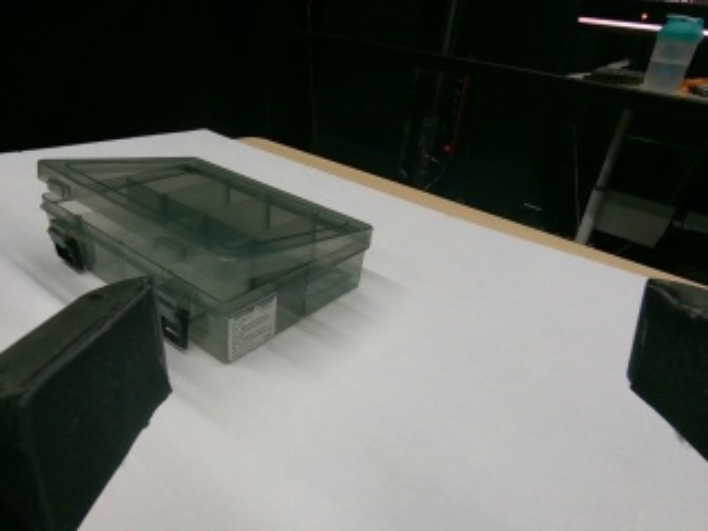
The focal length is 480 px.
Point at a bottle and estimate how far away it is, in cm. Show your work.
Position in the image: (680, 51)
Edges: (655, 45), (689, 61)
Size in the image = sqrt((689 - 655)^2 + (61 - 45)^2) = 38 px
Real size: about 8.2 cm
Distance from the camera = focal length * real size / size in the image = 480 * 8.2 / 38 = 103.6 cm
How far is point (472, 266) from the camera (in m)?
0.40
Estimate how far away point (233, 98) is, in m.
1.38
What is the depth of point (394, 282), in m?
0.36
